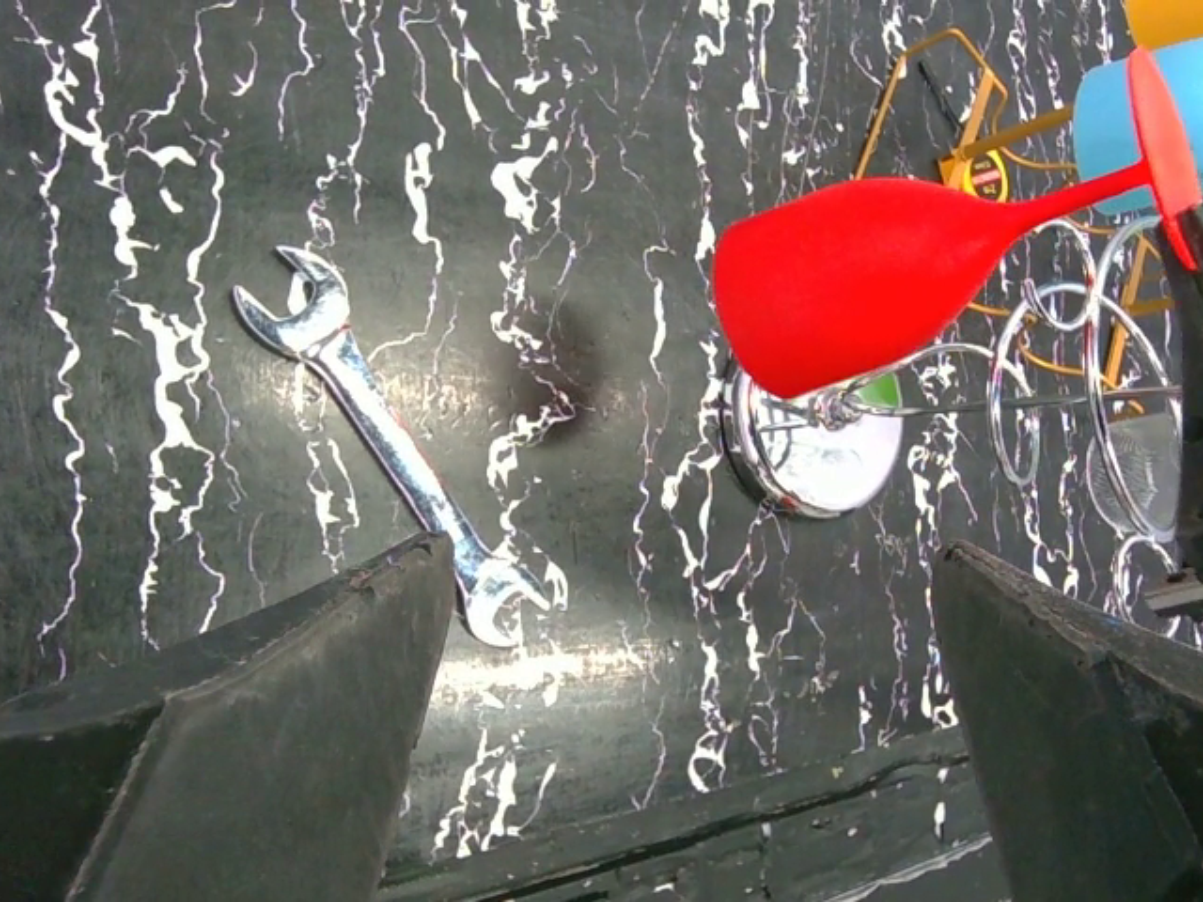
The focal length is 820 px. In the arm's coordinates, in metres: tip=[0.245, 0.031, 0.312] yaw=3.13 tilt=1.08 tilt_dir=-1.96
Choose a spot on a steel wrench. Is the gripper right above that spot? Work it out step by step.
Steel wrench: pixel (309, 337)
Spot straight below the gripper: (351, 537)
Error right in the picture ≈ -0.023 m
Error up in the picture ≈ 0.095 m
Picture right, in the arm's axes = (cos(yaw), sin(yaw)) = (cos(3.13), sin(3.13)) = (-1.000, 0.012)
Picture up, in the arm's axes = (-sin(yaw), cos(yaw)) = (-0.012, -1.000)
Move = error right × picture right + error up × picture up = -0.023 × (-1.000, 0.012) + 0.095 × (-0.012, -1.000) = (0.022, -0.095) m
Target = tip + move = (0.245, 0.031) + (0.022, -0.095) = (0.267, -0.064) m
Length of the move = √(0.022² + (-0.095)²) = 0.098 m
Lined up (within 0.02 m)? 0.098 ≥ 0.02, so no
